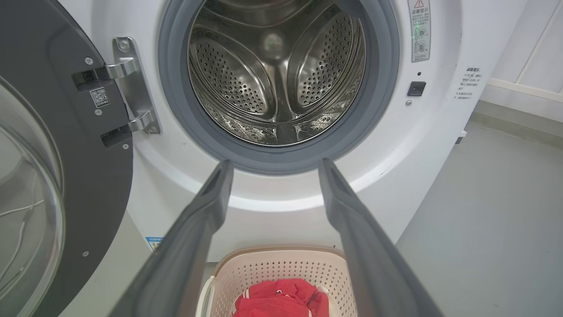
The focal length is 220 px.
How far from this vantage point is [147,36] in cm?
27.8

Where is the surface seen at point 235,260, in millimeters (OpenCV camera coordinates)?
(-94, 230, 459)

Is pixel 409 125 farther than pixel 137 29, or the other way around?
pixel 409 125

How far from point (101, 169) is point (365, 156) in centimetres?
41.0

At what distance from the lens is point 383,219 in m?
0.48

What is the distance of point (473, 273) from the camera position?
0.57 metres

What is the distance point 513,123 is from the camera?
1.17 metres

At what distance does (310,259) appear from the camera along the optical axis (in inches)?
18.99

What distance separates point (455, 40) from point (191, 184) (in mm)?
474

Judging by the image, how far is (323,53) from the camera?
2.239 feet

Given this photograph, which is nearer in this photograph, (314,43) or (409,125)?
(409,125)

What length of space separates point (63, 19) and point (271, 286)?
56.9 cm

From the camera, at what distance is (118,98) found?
0.27 metres

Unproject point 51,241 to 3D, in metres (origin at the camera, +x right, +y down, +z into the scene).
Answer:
(-0.214, 0.083, 0.190)

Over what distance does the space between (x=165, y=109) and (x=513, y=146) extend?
159.2cm

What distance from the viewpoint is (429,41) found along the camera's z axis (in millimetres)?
288

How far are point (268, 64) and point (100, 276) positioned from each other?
2.514 ft

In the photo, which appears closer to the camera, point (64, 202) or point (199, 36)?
point (64, 202)

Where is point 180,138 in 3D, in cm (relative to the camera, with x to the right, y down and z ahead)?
(-16.8, -2.5, 36.6)

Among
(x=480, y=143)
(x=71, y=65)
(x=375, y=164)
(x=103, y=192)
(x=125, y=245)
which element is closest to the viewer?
(x=71, y=65)

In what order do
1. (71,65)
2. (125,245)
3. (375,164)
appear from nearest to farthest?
(71,65)
(375,164)
(125,245)

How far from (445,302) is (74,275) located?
2.459 feet

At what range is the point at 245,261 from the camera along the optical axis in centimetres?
47.0
